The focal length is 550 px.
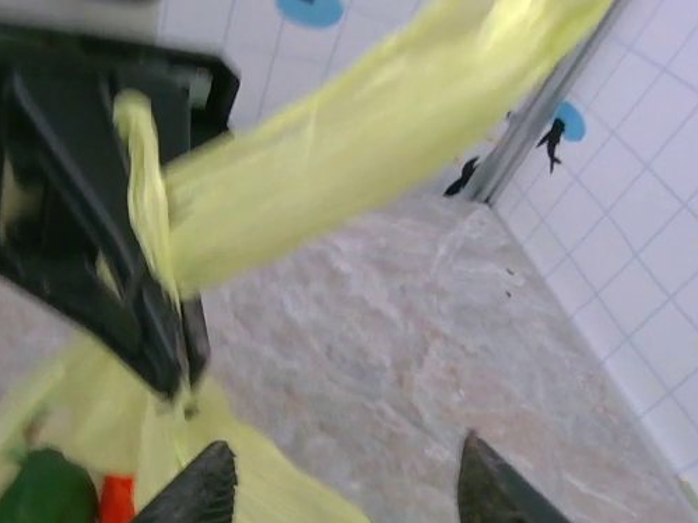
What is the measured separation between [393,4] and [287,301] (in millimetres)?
395

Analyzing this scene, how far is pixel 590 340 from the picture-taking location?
2.340 feet

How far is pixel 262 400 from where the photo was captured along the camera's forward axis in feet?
1.466

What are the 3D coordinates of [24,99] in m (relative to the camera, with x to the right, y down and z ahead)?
(-0.076, -0.038, 0.125)

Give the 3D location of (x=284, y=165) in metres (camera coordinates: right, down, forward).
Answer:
(-0.015, -0.022, 0.126)

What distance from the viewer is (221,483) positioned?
89 millimetres

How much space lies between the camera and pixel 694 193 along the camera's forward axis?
0.613 meters

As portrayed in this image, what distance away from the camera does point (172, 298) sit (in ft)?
0.408

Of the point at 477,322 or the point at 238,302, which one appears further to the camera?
the point at 477,322

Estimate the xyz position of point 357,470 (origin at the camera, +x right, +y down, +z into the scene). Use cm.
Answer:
(0.7, 16.6, 43.1)

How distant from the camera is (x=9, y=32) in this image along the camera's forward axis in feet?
0.474

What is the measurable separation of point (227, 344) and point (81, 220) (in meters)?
0.360

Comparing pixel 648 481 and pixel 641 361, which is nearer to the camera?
pixel 648 481

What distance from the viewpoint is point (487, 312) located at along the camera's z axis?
2.147ft

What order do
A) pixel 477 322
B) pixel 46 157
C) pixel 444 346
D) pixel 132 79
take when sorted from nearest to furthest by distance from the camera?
pixel 46 157 < pixel 132 79 < pixel 444 346 < pixel 477 322

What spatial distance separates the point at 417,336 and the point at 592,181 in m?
0.353

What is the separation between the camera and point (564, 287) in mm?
763

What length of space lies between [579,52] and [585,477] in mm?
553

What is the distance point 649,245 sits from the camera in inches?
25.77

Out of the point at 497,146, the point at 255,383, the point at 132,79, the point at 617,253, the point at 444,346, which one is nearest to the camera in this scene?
the point at 132,79

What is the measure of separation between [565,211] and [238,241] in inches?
28.74

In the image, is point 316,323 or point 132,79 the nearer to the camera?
point 132,79

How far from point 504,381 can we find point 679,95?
0.391m
